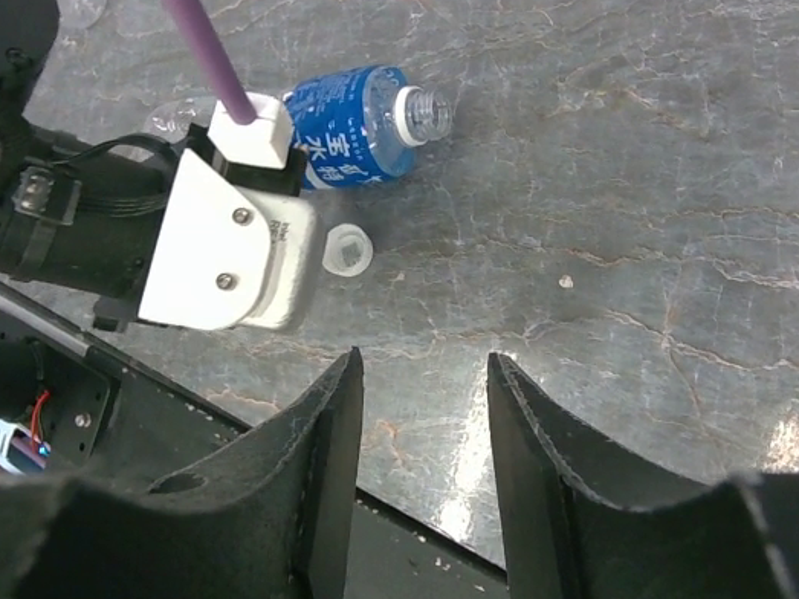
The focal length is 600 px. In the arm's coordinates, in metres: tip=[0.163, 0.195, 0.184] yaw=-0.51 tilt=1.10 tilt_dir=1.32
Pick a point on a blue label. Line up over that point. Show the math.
Blue label: at (324, 106)
Where the gripper would land: (583, 377)
Error right in the picture ~ -0.115 m
Error up in the picture ~ 0.143 m
Picture right, in the arm's axes = (cos(yaw), sin(yaw)) = (cos(-0.51), sin(-0.51)) = (0.873, -0.488)
Picture up, in the arm's axes = (-sin(yaw), cos(yaw)) = (0.488, 0.873)
Move = error right * picture right + error up * picture up = -0.115 * (0.873, -0.488) + 0.143 * (0.488, 0.873) = (-0.031, 0.181) m
New position = tip + move = (0.163, 0.195) + (-0.031, 0.181) = (0.132, 0.376) m
Length of the move = sqrt((-0.031)**2 + 0.181**2) = 0.184 m
Lined up before moving (within 0.02 m)? 0.184 >= 0.02, so no
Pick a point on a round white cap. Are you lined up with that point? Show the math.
Round white cap: at (349, 252)
Where the gripper would land: (583, 377)
Error right in the picture ~ -0.139 m
Error up in the picture ~ 0.078 m
Picture right, in the arm's axes = (cos(yaw), sin(yaw)) = (cos(-0.51), sin(-0.51)) = (0.873, -0.488)
Picture up, in the arm's axes = (-sin(yaw), cos(yaw)) = (0.488, 0.873)
Move = error right * picture right + error up * picture up = -0.139 * (0.873, -0.488) + 0.078 * (0.488, 0.873) = (-0.083, 0.136) m
New position = tip + move = (0.163, 0.195) + (-0.083, 0.136) = (0.080, 0.331) m
Length of the move = sqrt((-0.083)**2 + 0.136**2) = 0.159 m
Lined up (within 0.02 m)? 0.159 >= 0.02, so no
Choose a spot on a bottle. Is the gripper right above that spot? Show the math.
Bottle: at (362, 121)
Where the gripper would land: (583, 377)
Error right in the picture ~ -0.092 m
Error up in the picture ~ 0.130 m
Picture right, in the arm's axes = (cos(yaw), sin(yaw)) = (cos(-0.51), sin(-0.51)) = (0.873, -0.488)
Picture up, in the arm's axes = (-sin(yaw), cos(yaw)) = (0.488, 0.873)
Move = error right * picture right + error up * picture up = -0.092 * (0.873, -0.488) + 0.130 * (0.488, 0.873) = (-0.017, 0.158) m
New position = tip + move = (0.163, 0.195) + (-0.017, 0.158) = (0.146, 0.353) m
Length of the move = sqrt((-0.017)**2 + 0.158**2) = 0.159 m
Lined up (within 0.02 m)? 0.159 >= 0.02, so no
